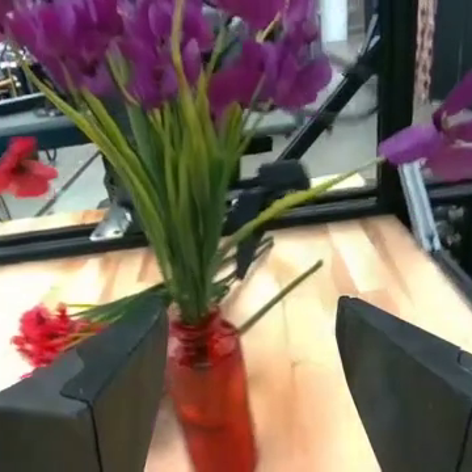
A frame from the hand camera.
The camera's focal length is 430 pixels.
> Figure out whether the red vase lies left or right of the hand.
I'm going with left.
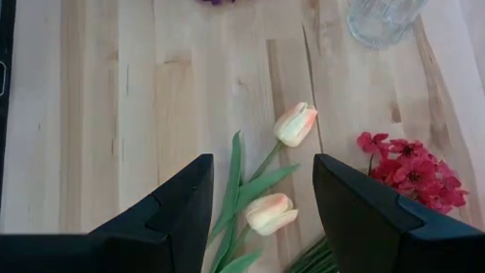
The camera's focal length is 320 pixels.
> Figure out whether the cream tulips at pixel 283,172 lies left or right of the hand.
I'm going with right.
